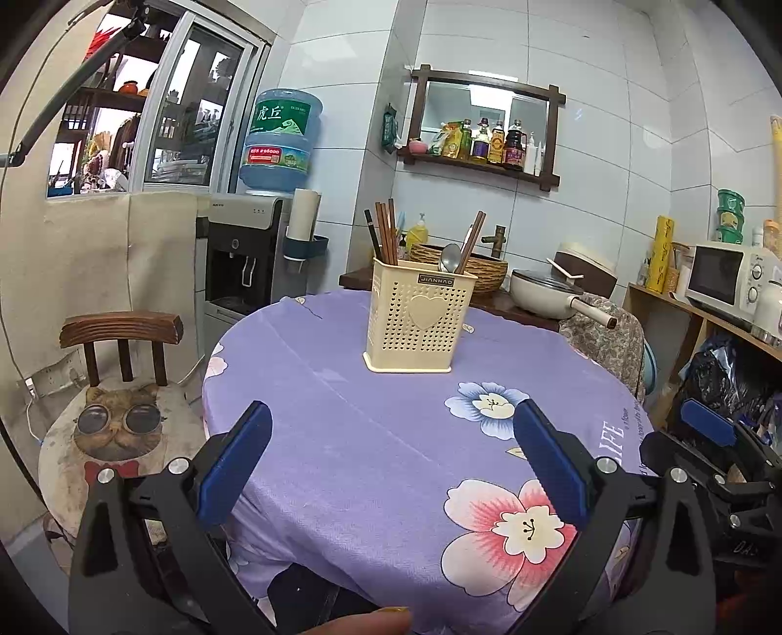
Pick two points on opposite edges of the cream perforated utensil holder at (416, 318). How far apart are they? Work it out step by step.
Real size: about 13.6 cm
Opposite edges: (369, 313), (461, 324)
Size in the image = sqrt((461 - 369)^2 + (324 - 313)^2) = 93 px
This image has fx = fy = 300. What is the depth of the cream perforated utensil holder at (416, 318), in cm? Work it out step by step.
Distance = focal length * real size / size in the image = 300 * 13.6 / 93 = 43.9 cm
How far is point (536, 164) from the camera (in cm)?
111.8
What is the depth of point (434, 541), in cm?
17.5
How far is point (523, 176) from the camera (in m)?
1.148
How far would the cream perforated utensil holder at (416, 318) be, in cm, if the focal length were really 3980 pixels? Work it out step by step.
Distance = focal length * real size / size in the image = 3980 * 13.6 / 93 = 582.0 cm
